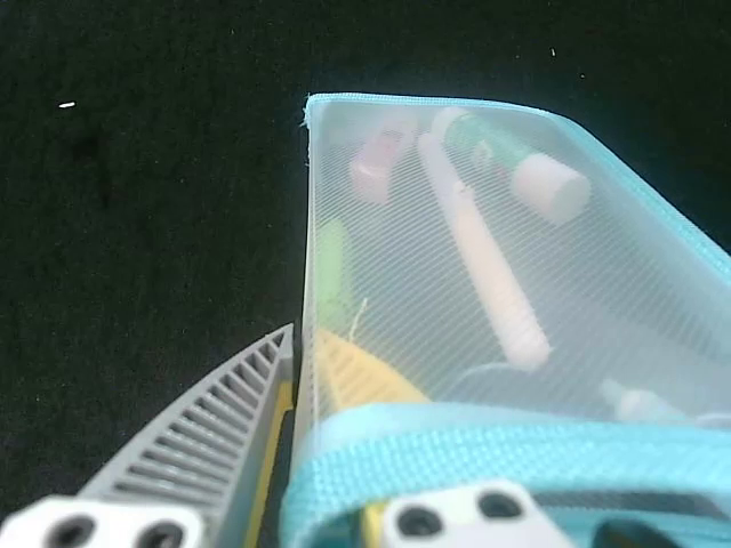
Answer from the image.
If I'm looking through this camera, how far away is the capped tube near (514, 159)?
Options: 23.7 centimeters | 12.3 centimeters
23.7 centimeters
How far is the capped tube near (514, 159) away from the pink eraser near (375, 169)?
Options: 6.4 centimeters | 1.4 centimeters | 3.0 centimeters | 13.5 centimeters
6.4 centimeters
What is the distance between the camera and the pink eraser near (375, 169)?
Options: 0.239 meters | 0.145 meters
0.239 meters
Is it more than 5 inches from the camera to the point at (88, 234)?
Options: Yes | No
Yes
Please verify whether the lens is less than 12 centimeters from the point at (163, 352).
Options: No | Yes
No
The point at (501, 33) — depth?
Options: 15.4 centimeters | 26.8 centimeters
26.8 centimeters
